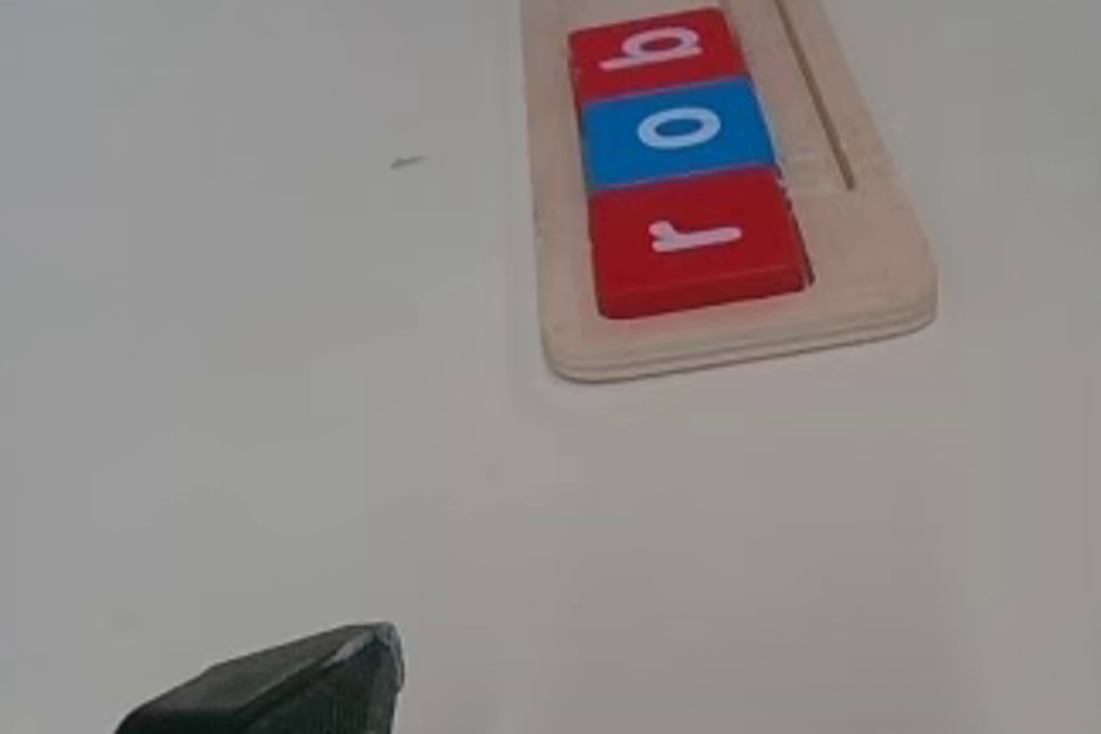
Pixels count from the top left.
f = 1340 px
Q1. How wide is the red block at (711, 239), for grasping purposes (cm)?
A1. 3.3

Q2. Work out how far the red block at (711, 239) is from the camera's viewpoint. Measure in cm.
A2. 21.9

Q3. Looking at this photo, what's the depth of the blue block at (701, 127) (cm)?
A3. 24.2

